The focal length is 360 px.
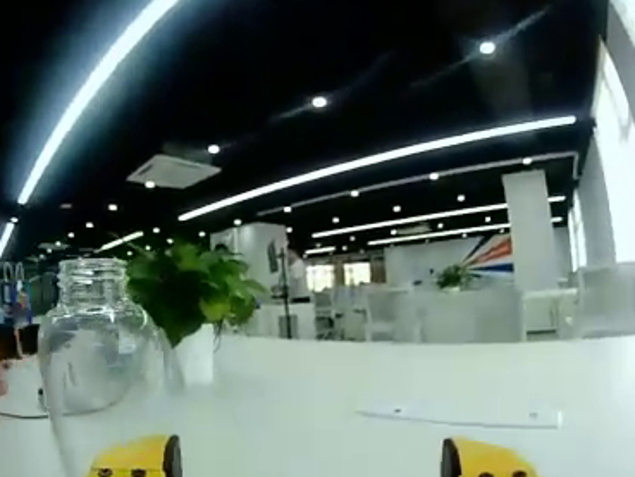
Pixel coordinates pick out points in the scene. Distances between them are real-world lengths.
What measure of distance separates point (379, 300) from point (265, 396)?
95.08 inches

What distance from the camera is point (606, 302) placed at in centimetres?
149.8

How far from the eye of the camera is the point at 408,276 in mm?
4966

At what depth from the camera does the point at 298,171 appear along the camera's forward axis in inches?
182.50

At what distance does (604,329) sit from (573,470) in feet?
6.057

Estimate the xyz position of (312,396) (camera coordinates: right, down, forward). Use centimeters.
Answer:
(-0.9, 28.3, 61.2)

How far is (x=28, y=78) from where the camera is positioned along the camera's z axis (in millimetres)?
2169

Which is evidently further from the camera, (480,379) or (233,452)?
(480,379)

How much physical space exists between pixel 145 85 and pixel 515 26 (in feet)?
10.395

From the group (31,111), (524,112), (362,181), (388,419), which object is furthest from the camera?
(362,181)

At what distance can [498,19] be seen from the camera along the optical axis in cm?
222.2

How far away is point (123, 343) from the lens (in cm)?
14.1

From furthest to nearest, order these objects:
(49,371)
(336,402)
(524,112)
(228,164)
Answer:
(228,164), (524,112), (336,402), (49,371)

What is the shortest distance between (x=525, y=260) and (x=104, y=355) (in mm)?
5104

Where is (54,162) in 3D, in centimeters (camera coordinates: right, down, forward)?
(-327.9, -102.0, 364.0)

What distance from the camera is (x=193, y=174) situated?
4.262 m

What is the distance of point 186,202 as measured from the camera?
5191 millimetres

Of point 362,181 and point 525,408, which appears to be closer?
point 525,408

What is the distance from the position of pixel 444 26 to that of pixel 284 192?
3.281 metres

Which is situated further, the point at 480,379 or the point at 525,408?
the point at 480,379

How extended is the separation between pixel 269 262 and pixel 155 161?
82.31 inches

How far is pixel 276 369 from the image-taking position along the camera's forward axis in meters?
0.862

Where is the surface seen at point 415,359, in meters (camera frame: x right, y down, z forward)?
(0.252, 0.305, 0.875)
